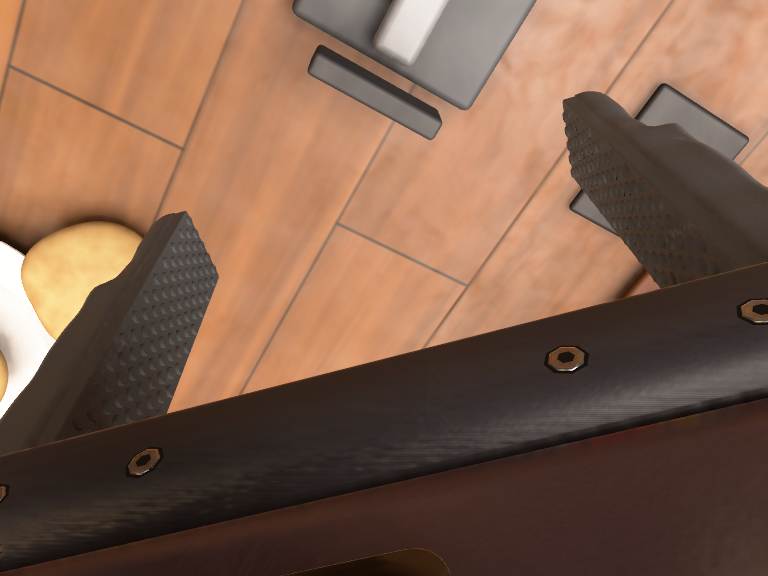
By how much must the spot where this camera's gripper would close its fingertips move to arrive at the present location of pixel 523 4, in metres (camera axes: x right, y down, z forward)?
(0.093, -0.158, 0.226)

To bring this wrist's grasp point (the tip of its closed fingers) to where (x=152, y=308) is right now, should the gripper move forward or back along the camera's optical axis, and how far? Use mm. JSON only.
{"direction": "back", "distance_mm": 35}

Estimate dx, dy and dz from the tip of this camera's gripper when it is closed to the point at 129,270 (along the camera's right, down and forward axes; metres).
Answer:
(-0.061, 0.023, -0.029)

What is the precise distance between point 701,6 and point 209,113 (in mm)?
359

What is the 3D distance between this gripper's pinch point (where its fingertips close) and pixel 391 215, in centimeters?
33.1

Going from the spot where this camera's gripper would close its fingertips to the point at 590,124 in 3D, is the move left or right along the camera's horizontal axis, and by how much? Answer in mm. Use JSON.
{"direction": "right", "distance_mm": 51}

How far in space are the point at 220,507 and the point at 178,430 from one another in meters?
0.016

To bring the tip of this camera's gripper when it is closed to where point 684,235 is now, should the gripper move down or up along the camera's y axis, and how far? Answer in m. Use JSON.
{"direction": "down", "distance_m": 0.019}

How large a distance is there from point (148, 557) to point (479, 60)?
417mm

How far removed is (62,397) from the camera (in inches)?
4.51

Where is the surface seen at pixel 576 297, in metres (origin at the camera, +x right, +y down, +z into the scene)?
(0.172, 0.008, 0.560)

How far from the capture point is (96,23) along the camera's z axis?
432 mm

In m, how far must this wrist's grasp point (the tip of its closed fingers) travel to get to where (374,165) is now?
0.315

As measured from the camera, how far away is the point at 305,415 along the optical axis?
73mm

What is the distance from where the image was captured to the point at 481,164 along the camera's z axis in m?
0.493

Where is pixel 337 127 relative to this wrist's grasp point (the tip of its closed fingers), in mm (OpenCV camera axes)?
(-34, -94, 291)

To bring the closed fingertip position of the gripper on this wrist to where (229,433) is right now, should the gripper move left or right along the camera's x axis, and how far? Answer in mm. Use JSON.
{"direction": "left", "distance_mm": 17}

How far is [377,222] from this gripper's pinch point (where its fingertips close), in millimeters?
334

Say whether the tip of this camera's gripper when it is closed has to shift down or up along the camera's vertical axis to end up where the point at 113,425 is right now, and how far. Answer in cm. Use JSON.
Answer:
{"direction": "down", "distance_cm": 5.4}

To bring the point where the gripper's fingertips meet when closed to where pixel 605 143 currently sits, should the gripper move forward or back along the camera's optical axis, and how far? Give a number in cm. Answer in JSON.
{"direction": "back", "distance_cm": 4.3}
